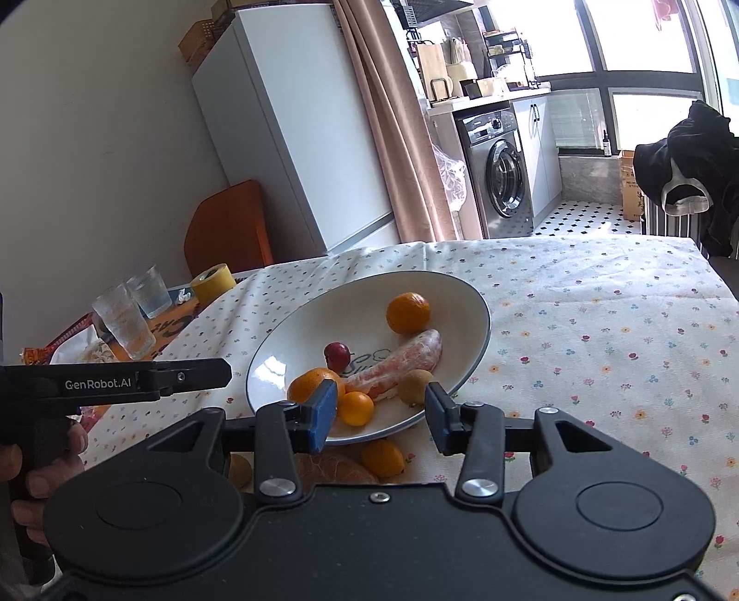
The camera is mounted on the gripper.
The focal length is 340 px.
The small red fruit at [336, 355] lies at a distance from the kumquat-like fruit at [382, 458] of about 12 cm.
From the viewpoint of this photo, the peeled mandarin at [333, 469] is 19 cm away.
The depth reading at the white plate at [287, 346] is 32 cm.
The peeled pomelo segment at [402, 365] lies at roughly 25 cm from the camera.
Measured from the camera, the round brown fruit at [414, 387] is 23 cm away.
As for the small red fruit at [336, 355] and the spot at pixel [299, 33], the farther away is the spot at pixel [299, 33].
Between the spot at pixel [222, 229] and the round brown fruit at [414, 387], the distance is 116 cm.
